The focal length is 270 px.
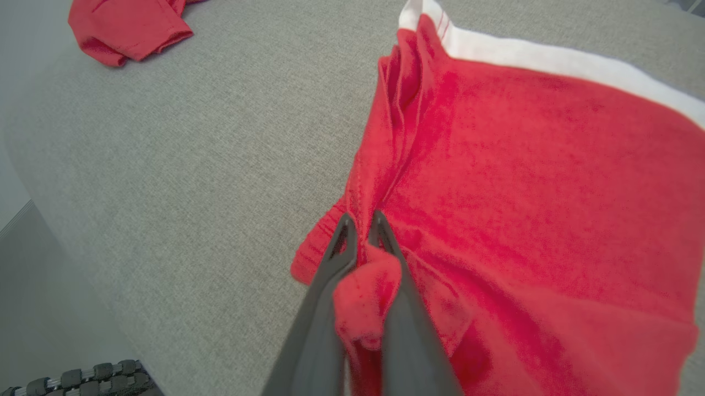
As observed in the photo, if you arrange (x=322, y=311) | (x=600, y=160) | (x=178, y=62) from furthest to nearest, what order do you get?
(x=178, y=62) → (x=600, y=160) → (x=322, y=311)

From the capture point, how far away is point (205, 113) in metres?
0.209

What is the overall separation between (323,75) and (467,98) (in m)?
0.107

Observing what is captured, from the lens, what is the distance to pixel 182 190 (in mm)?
186

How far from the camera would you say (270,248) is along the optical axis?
159mm

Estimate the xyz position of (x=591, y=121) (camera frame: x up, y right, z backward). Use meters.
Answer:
(0.046, 0.142, -0.159)

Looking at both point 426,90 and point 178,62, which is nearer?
point 426,90

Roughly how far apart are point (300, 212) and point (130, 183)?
139 mm

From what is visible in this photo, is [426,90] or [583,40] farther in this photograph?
[583,40]

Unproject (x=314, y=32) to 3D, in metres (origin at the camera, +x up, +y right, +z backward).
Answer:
(0.143, -0.034, -0.232)

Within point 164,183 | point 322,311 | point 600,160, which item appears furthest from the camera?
point 164,183

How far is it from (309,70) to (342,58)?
0.028m

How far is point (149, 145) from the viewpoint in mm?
207

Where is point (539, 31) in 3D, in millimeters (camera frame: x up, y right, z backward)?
(131, 146, -207)

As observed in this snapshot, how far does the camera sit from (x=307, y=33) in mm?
233

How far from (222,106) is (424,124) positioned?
0.153 m

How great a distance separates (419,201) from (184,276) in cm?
14.8

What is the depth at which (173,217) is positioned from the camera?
0.589 feet

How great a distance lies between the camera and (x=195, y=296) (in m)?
0.160

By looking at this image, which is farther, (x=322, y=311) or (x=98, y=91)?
(x=98, y=91)

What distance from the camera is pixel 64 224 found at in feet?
0.670

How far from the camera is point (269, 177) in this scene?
0.581 ft

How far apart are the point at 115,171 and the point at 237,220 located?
12.2 centimetres
